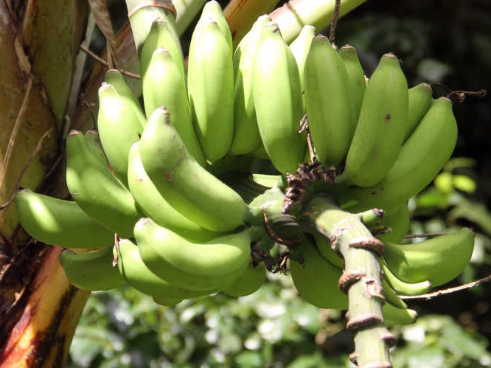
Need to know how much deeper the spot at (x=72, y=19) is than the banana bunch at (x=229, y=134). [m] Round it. About 0.18 metres.
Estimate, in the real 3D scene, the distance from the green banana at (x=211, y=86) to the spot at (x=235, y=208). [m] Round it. About 0.12 metres.
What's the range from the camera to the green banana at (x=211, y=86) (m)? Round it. About 0.92 metres.
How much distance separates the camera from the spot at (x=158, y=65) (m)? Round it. About 0.90 metres.
